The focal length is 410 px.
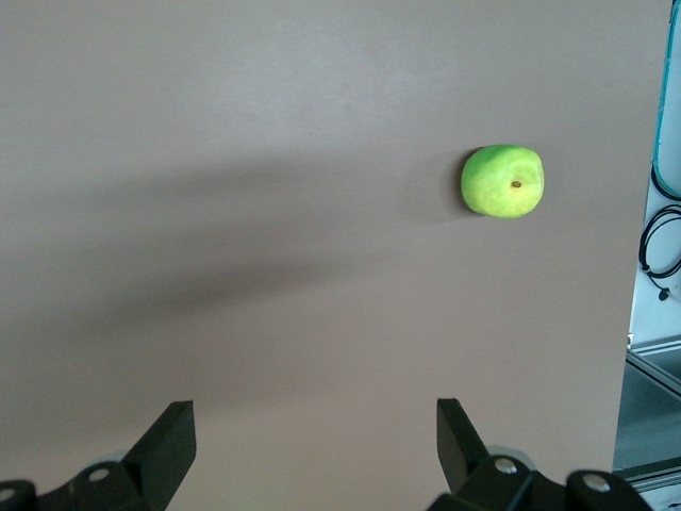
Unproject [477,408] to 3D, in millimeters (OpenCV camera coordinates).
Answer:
(186, 210, 570)

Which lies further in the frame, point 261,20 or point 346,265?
point 346,265

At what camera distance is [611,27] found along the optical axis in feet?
1.470

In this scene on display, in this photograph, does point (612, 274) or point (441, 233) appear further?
point (612, 274)

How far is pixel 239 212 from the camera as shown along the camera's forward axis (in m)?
0.441

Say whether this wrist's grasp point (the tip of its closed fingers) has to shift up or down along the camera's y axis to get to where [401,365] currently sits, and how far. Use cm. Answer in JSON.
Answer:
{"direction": "down", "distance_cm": 8.0}

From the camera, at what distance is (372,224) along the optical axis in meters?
0.469

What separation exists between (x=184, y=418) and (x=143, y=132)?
350mm

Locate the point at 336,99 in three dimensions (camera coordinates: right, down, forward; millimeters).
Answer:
(-7, -163, 425)

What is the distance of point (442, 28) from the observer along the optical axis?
421 mm

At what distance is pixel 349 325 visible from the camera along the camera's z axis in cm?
50.1

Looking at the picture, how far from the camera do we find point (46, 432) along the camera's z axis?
478 millimetres

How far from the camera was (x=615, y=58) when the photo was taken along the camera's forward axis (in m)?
0.459

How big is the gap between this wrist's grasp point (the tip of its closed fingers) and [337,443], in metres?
0.431

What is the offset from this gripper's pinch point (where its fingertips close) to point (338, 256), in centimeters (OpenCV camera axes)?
(0.6, -6.1, 31.0)

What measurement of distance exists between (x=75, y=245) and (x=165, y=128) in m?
0.155

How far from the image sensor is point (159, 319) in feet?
1.511

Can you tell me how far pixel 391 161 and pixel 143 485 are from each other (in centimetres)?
39.5

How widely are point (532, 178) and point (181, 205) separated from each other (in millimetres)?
363

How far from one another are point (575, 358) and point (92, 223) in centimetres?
62.8

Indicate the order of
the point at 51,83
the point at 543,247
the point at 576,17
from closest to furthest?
the point at 51,83
the point at 576,17
the point at 543,247

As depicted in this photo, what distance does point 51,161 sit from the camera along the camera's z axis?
1.305ft

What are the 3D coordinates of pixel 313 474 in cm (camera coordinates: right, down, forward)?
(-4.1, 29.6, 55.9)

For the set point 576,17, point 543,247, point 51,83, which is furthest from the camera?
point 543,247

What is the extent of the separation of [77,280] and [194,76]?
246mm

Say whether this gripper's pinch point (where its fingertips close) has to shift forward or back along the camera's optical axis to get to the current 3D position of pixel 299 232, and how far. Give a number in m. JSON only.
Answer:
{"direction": "forward", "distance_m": 0.295}

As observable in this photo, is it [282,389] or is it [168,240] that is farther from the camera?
[282,389]
